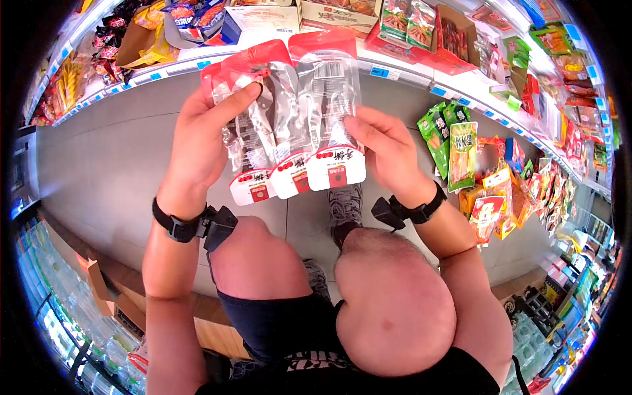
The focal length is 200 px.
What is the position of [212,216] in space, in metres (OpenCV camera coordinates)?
(-0.136, 0.029, 0.228)

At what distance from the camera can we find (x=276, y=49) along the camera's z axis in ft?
0.530

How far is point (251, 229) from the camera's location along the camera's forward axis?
33.5 cm

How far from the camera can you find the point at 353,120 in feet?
0.650

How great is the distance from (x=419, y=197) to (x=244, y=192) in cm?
23.1

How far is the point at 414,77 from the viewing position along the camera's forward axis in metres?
0.449

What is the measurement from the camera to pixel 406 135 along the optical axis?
206mm

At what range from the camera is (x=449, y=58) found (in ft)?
1.061

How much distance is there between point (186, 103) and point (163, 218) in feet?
0.439

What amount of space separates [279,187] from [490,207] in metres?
0.798

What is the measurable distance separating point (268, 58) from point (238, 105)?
5.8cm

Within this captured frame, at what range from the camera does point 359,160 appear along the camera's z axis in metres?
0.231

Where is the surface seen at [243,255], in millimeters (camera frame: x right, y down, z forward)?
(-125, 101, 301)

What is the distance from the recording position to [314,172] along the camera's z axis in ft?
0.741

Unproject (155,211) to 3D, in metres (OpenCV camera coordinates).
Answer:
(-0.199, 0.022, 0.183)

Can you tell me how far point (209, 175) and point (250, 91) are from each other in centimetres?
9.8

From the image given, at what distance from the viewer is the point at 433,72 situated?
43.5 cm
